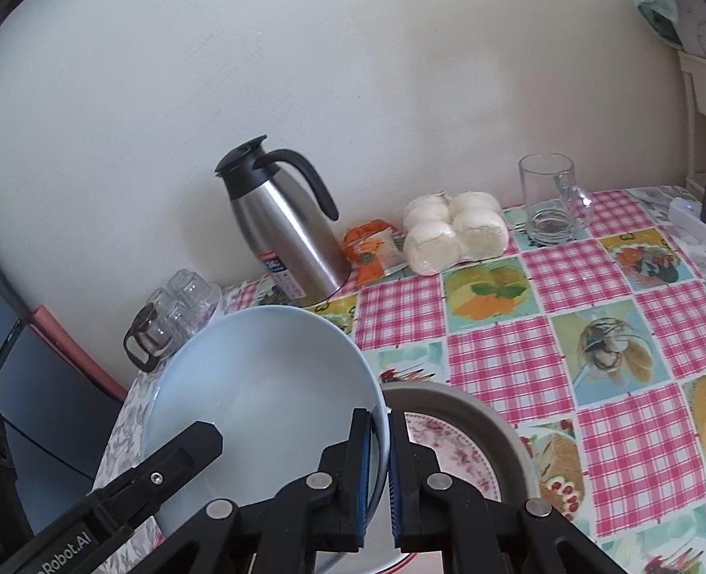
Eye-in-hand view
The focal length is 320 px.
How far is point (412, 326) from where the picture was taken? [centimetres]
The camera is 40.2 centimetres from point (412, 326).
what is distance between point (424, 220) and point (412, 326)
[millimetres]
Looks like 154 millimetres.
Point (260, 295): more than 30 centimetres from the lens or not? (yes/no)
Yes
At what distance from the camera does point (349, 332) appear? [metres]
That's 0.448 metres.
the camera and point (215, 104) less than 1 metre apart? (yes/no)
Yes
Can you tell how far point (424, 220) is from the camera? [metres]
It's 0.445 metres away.
